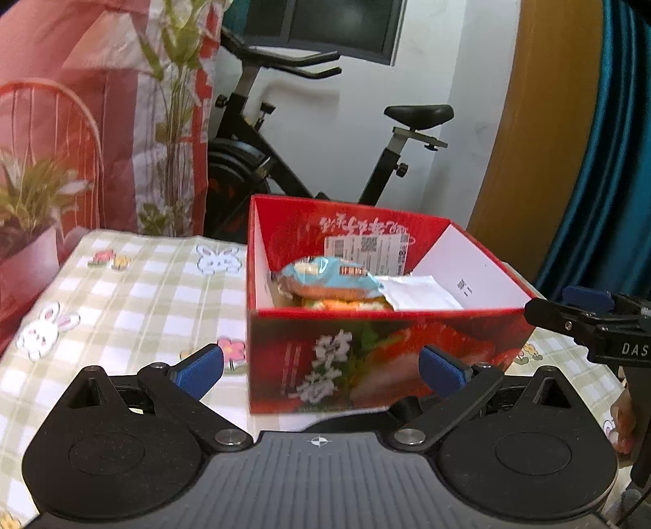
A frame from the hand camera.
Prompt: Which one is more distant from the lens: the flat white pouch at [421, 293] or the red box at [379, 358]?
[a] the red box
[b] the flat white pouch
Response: [b]

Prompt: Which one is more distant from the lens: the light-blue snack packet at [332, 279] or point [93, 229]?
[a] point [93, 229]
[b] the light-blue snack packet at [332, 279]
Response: [a]

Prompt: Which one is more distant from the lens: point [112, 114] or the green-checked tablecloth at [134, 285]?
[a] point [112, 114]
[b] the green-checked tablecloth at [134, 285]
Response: [a]

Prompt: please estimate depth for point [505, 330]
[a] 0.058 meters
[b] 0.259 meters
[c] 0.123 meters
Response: [b]

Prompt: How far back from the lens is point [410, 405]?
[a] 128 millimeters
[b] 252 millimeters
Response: [b]

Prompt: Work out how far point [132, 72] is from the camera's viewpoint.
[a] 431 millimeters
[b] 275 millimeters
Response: [a]

